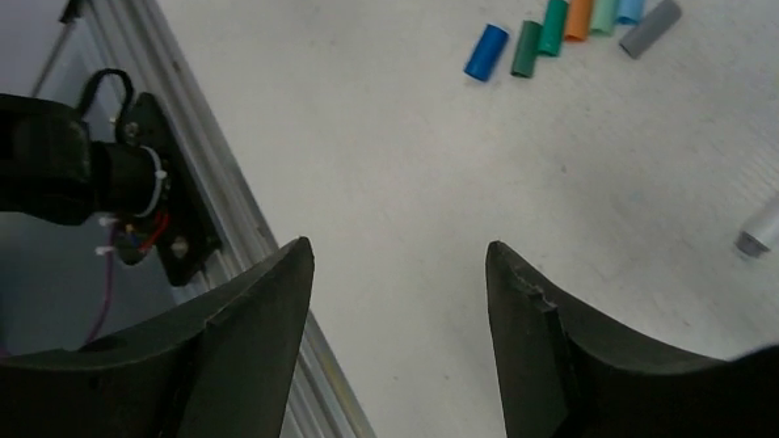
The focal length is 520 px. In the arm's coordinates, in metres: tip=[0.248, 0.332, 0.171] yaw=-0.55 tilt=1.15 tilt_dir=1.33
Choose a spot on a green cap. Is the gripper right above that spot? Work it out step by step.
Green cap: pixel (601, 26)
Spot straight below the gripper: (564, 267)
Gap right in the image ≈ 0.029 m
Gap up in the image ≈ 0.123 m
Image right, in the arm's axes = (cos(yaw), sin(yaw)) = (cos(-0.55), sin(-0.55)) = (0.853, -0.523)
Image up, in the arm's axes = (-sin(yaw), cos(yaw)) = (0.523, 0.853)
Move = gap right * image right + gap up * image up = 0.029 * (0.853, -0.523) + 0.123 * (0.523, 0.853) = (0.089, 0.090) m
New position = tip + move = (0.248, 0.332) + (0.089, 0.090) = (0.337, 0.422) m
Length of the move = sqrt(0.089^2 + 0.090^2) = 0.127 m
Lined up (within 0.02 m)? 0.127 >= 0.02, so no
